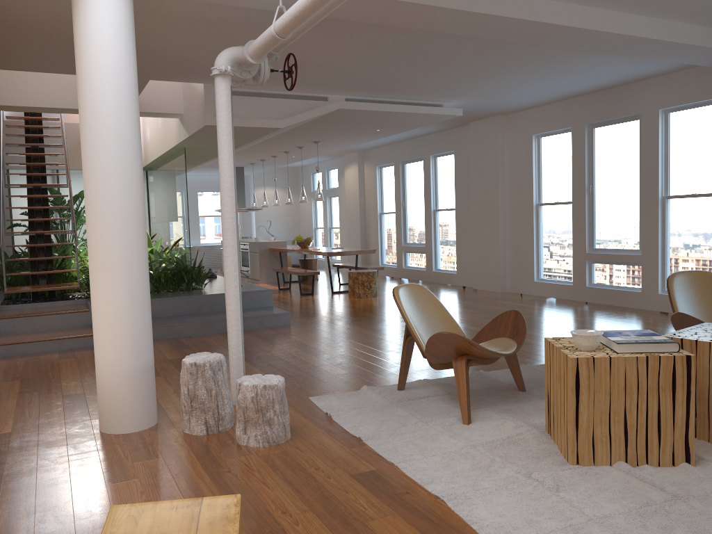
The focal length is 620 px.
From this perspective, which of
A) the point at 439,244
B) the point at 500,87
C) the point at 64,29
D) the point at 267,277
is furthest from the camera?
the point at 267,277

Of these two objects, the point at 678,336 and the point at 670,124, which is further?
the point at 670,124

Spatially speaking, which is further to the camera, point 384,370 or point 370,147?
point 370,147

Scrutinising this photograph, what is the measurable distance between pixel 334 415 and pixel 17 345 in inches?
150

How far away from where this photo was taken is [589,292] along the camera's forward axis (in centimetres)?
815

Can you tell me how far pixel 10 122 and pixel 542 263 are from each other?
9.10 m

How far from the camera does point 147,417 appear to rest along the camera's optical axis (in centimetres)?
361

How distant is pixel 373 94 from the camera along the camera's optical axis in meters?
7.49

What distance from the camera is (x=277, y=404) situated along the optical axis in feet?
10.8

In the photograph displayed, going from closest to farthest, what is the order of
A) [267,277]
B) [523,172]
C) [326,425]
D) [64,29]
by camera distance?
[326,425], [64,29], [523,172], [267,277]

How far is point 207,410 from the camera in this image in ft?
11.4

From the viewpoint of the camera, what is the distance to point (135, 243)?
11.6 ft

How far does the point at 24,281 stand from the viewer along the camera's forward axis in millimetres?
7679

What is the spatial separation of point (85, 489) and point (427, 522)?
61.1 inches

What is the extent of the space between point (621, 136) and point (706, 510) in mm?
6158

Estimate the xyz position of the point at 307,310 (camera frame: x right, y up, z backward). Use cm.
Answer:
(-65, -58, -830)

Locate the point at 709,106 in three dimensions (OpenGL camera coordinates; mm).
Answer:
(3814, 1729, -6651)

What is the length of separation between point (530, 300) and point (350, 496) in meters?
6.47

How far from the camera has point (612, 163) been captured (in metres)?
7.78

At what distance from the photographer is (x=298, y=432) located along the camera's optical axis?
3.45m

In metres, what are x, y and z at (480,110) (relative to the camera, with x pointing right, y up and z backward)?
(1.78, 2.25, -8.86)

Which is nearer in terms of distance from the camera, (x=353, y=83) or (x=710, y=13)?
(x=710, y=13)

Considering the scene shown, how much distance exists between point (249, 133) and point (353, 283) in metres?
3.03
